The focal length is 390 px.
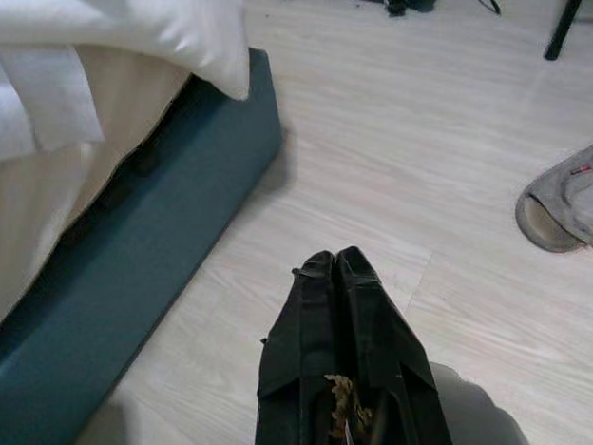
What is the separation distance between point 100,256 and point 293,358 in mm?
390

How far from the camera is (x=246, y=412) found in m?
0.51

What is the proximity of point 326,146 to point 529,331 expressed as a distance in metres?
0.44

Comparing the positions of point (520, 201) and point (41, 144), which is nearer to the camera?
point (41, 144)

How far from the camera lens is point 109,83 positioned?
316 millimetres

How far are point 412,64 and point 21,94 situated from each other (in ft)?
2.43

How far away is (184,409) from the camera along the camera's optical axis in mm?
524

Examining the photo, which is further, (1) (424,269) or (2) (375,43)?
(2) (375,43)

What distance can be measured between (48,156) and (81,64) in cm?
7.8

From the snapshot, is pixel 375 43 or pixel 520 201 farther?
pixel 375 43

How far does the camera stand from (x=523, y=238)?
0.57 m

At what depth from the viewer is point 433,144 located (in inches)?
27.25

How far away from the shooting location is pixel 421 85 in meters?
0.77

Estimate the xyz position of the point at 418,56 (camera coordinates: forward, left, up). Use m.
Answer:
(0.815, -0.259, 0.351)

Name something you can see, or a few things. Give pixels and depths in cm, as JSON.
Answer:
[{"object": "bed", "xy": [143, 244], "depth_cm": 45.7}]

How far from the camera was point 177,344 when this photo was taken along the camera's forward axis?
572 mm

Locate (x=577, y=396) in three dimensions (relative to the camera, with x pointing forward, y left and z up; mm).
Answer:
(466, -336, -208)

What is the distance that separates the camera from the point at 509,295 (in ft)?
1.76
